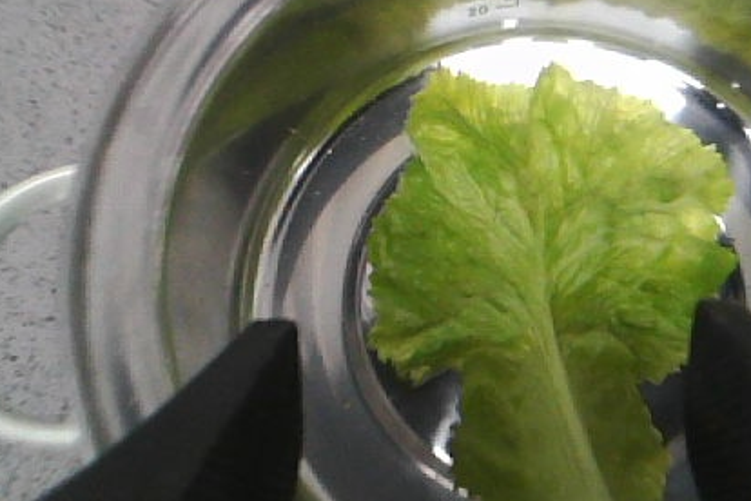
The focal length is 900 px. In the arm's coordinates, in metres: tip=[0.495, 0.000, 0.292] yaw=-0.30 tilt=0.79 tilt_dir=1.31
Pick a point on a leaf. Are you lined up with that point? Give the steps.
Leaf: pixel (543, 249)
Going straight down, the gripper lands at: (495, 453)
Error right in the picture ≈ 0.015 m
Error up in the picture ≈ 0.058 m
Picture right, in the arm's axes = (cos(yaw), sin(yaw)) = (cos(-0.30), sin(-0.30)) = (0.955, -0.296)
Picture up, in the arm's axes = (-sin(yaw), cos(yaw)) = (0.296, 0.955)
Move = error right × picture right + error up × picture up = 0.015 × (0.955, -0.296) + 0.058 × (0.296, 0.955) = (0.031, 0.051) m
Goal = tip + move = (0.495, 0.000) + (0.031, 0.051) = (0.526, 0.051) m
Distance to move = √(0.031² + 0.051²) = 0.060 m
Lined up (within 0.02 m)? 0.060 ≥ 0.02, so no
